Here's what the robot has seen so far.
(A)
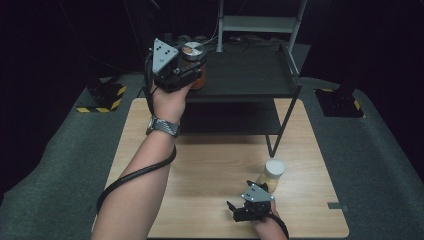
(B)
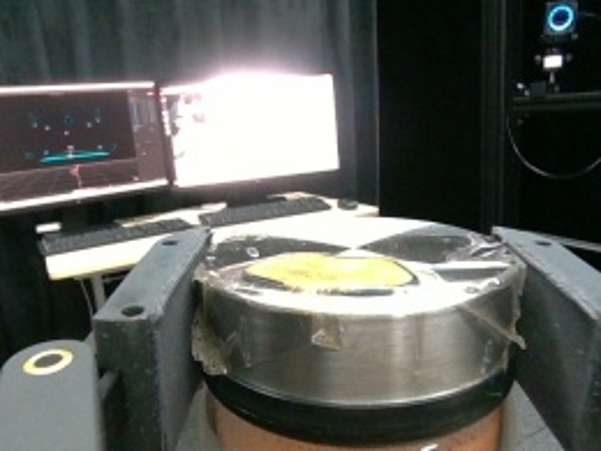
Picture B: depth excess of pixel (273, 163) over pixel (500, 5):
0.85 m
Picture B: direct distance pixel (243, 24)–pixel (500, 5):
1.28 m
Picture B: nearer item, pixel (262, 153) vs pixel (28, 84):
pixel (28, 84)
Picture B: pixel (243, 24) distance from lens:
2.20 m
